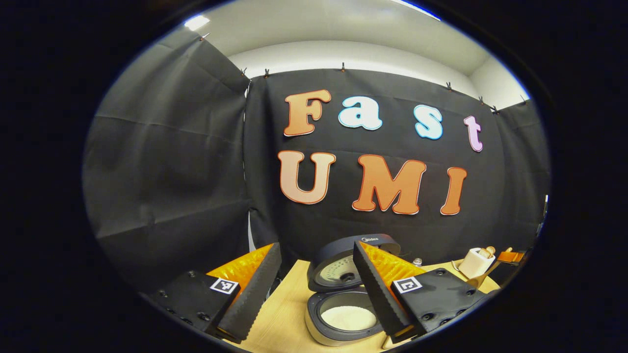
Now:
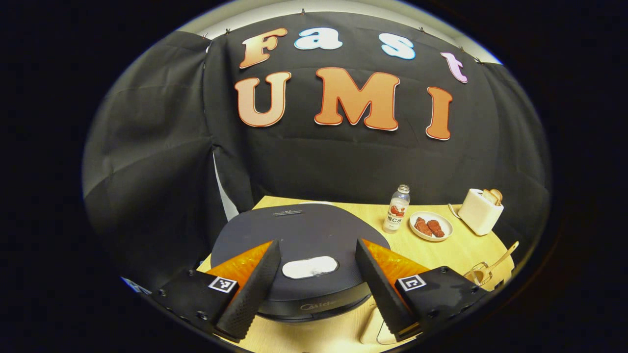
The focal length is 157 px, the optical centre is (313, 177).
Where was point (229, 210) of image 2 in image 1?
hidden
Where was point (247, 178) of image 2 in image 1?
[276, 239]
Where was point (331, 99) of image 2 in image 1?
[368, 188]
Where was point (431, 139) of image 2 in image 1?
[443, 216]
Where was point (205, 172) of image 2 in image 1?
[239, 231]
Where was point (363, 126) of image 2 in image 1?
[391, 212]
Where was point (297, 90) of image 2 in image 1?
[339, 174]
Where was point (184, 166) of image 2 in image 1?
[223, 226]
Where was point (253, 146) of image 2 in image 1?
[290, 215]
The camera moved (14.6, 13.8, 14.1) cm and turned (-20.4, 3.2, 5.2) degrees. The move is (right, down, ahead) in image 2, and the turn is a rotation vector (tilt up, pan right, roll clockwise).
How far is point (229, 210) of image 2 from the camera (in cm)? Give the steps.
Match in image 1: hidden, so can't triangulate
Estimated depth ≈ 96.5 cm
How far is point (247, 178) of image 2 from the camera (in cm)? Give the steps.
Match in image 1: (276, 239)
Lens distortion: too large to triangulate
Estimated depth ≈ 93.6 cm
